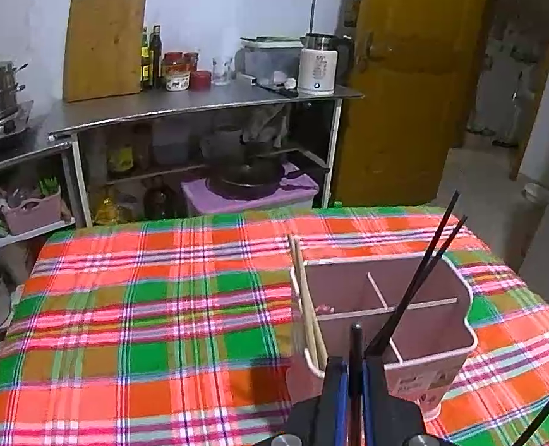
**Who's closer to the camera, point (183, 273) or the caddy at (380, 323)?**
the caddy at (380, 323)

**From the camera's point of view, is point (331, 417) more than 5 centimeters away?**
yes

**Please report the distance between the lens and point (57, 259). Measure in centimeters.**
55.4 centimeters

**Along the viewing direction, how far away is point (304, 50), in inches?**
55.0 inches

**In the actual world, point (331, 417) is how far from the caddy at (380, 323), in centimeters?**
23.8 centimeters

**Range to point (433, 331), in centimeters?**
32.3 centimeters

